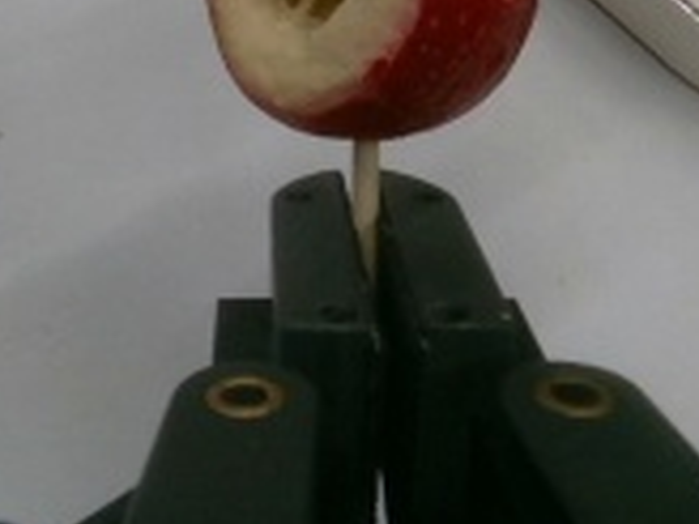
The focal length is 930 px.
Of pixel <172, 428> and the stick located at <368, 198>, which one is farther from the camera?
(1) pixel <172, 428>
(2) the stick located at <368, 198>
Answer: (2)
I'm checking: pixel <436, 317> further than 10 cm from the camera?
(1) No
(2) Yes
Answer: (1)
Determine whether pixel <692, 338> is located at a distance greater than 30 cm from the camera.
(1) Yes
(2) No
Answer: (2)
